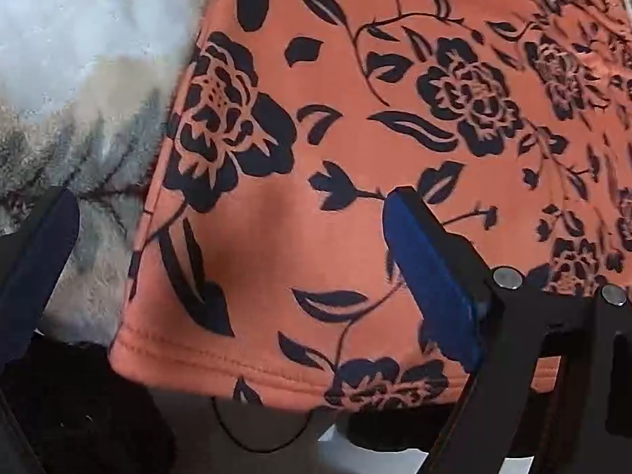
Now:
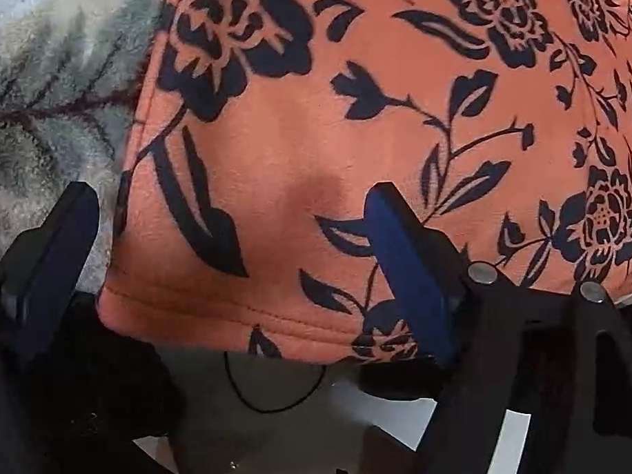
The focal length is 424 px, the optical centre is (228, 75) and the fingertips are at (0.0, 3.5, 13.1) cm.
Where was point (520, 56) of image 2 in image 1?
[488, 145]
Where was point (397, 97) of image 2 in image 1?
[368, 190]
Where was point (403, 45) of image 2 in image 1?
[376, 144]
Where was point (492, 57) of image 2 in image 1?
[460, 148]
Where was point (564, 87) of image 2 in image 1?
[531, 169]
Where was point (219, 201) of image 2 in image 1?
[211, 276]
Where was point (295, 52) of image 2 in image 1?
[280, 154]
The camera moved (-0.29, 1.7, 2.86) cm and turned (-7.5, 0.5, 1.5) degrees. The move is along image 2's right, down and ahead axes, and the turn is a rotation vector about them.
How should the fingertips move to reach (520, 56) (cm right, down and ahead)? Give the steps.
Same point in image 1: (488, 145)
Lens distortion: too large to triangulate
Depth by eye ≈ 16.8 cm
Right of the camera ≈ 14.0 cm
Down from the camera ≈ -0.9 cm
From the fingertips = (right, down, depth) − fingertips = (14.0, -0.9, 16.8) − (0.0, 3.5, 13.1) = (14.0, -4.4, 3.7) cm
Between the fingers? no
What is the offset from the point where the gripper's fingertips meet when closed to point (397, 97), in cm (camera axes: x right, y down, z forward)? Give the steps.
Same point in image 1: (368, 190)
Lens distortion: small
Without the rotation = (368, 190) rotated by (7.5, -0.5, -1.5) degrees = (363, 128)
Disparity in x = 363 − 397 = -34 px
Pixels from centre = 363 − 228 = 135 px
Depth = (focal length × move right − pixels from centre × move ahead) ÷ disparity = (424 × (-0.29) − 135 × 2.86) ÷ (-34) = (-122.96 − 386.1) ÷ (-34) = -509.06 ÷ (-34) = 15.0 cm
Right of the camera ≈ 6.3 cm
Down from the camera ≈ 0.8 cm
From the fingertips = (right, down, depth) − fingertips = (6.3, 0.8, 15.0) − (0.0, 3.5, 13.1) = (6.3, -2.7, 1.9) cm
Between the fingers? no
